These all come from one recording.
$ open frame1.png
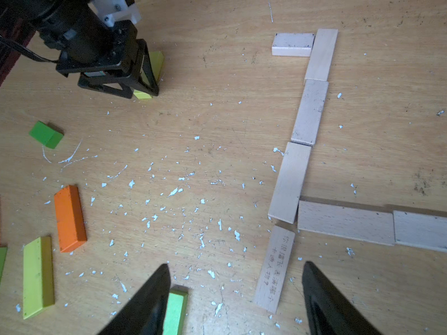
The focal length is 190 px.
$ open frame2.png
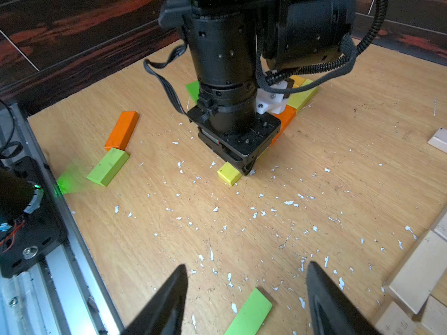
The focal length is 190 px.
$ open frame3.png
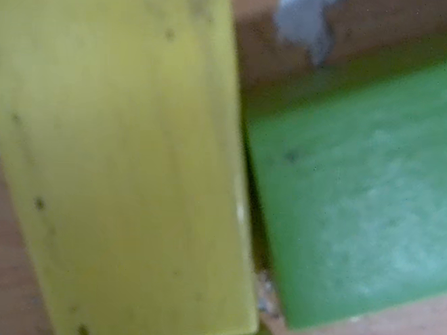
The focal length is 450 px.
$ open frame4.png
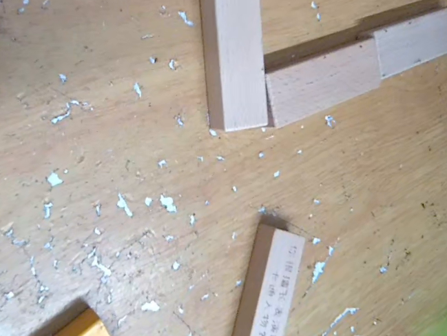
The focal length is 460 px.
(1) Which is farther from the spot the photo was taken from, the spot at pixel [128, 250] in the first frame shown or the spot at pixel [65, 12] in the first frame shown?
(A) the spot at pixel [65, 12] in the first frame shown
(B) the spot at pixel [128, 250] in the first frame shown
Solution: B
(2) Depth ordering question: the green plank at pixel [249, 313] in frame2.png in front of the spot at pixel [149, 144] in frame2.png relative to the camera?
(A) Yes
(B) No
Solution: A
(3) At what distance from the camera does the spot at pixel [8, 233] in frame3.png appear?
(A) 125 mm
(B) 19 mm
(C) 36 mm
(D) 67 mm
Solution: D
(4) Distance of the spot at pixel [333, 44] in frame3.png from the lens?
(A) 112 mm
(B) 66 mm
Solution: B
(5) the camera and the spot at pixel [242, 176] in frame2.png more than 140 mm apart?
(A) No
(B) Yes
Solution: B
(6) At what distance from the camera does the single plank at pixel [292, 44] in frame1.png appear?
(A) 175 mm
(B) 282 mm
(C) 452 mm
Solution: B
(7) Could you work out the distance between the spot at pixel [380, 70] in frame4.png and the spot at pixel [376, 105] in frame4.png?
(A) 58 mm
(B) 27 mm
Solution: B
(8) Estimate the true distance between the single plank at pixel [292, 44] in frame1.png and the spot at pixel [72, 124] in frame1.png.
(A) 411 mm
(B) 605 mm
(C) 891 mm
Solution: A
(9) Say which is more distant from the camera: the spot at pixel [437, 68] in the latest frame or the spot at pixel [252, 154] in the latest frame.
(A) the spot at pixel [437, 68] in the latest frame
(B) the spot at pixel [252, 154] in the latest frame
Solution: A
